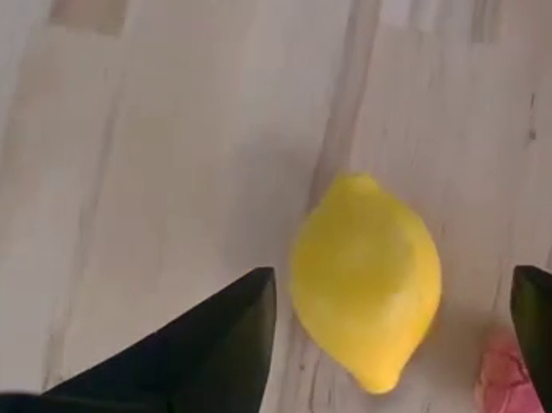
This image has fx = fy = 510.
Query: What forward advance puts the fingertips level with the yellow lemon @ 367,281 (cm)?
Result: ~2.0 centimeters
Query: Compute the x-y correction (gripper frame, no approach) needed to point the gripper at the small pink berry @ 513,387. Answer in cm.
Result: right by 3.5 centimeters, down by 4.3 centimeters
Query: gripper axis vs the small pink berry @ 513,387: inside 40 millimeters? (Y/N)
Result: N
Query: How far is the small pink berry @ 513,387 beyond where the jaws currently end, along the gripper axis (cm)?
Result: ~1.9 centimeters
